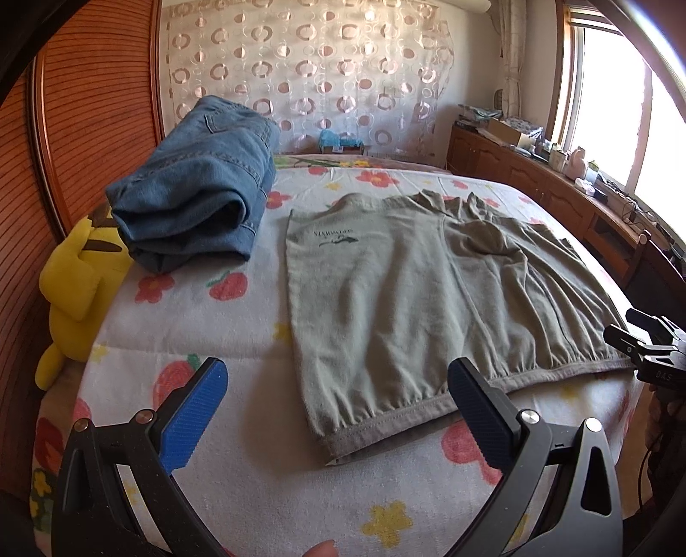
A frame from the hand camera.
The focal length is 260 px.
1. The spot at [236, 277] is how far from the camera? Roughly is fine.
0.20 m.
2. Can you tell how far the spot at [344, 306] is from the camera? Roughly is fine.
0.18 m.
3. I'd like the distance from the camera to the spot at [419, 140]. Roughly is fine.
1.76 m.
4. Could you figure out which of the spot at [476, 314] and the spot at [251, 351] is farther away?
The spot at [476, 314].
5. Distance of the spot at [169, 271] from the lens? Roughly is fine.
0.20 m.
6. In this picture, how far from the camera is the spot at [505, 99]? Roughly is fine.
1.29 m.
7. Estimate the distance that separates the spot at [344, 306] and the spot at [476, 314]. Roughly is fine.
0.10 m.
